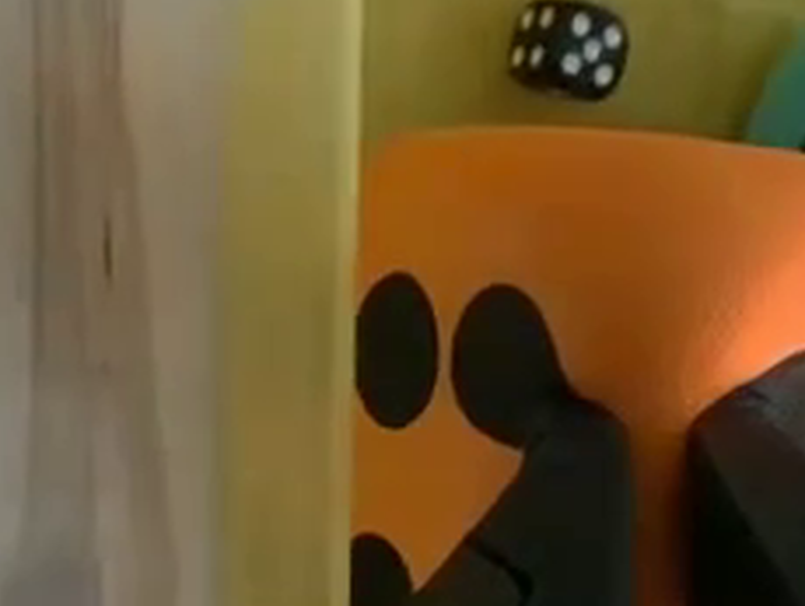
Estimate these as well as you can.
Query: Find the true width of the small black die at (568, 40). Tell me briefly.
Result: 17 mm, roughly.
